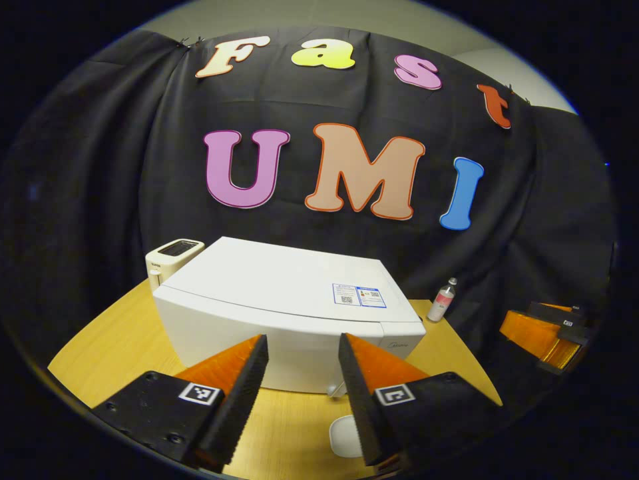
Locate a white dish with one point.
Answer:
(344, 437)

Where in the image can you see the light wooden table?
(110, 346)

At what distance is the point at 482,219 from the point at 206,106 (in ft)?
3.668

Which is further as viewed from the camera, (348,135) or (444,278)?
(444,278)

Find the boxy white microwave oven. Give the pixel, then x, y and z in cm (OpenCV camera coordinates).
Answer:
(283,307), at (-4.7, 10.0, 26.4)

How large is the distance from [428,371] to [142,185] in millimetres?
1182

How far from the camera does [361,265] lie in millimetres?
439

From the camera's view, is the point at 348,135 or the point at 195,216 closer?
the point at 348,135

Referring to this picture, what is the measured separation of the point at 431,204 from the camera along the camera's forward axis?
2.041 feet

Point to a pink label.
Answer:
[443,301]

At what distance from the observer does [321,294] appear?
31.1 cm

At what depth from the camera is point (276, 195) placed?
0.644 meters

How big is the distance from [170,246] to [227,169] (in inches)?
13.78

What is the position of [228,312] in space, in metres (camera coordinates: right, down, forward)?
(-0.110, 0.101, 0.230)

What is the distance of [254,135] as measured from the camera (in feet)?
1.891

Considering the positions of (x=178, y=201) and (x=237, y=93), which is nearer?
(x=237, y=93)

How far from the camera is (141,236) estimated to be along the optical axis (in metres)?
0.658

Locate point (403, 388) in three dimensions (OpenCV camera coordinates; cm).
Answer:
(3.9, 7.3, 6.6)

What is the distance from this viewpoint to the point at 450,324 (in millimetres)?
769

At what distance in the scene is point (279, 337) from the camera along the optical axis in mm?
236

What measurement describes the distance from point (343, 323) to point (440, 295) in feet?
1.583

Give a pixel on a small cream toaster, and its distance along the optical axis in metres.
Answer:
[172,257], 0.496 metres
